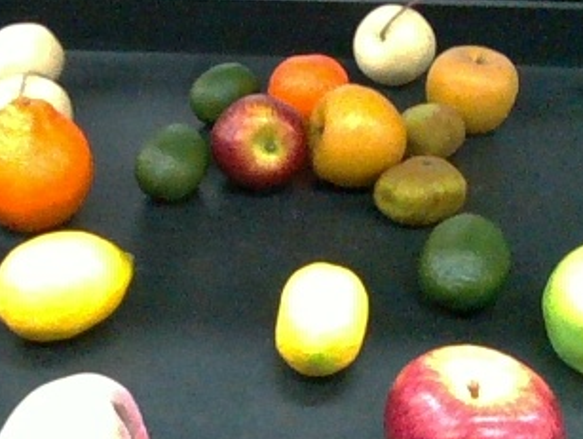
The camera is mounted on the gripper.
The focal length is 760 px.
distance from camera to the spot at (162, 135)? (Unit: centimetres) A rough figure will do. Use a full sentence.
The spot at (162, 135) appears at a camera distance of 65 centimeters.

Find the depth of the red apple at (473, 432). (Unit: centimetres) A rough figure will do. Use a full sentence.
From the lens, the red apple at (473, 432) is about 35 centimeters away.

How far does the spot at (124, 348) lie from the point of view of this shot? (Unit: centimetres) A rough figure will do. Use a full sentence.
The depth of the spot at (124, 348) is 48 centimeters.

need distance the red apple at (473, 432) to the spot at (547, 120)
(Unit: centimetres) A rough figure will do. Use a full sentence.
As the crow flies, the red apple at (473, 432) to the spot at (547, 120) is 55 centimeters.

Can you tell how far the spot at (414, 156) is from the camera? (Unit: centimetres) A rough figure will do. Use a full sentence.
From the look of it, the spot at (414, 156) is 66 centimeters from the camera.

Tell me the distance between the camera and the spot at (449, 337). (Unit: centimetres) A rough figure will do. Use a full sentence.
From the look of it, the spot at (449, 337) is 51 centimeters from the camera.

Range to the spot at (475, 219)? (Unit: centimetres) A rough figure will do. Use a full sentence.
The distance between the lens and the spot at (475, 219) is 56 centimeters.

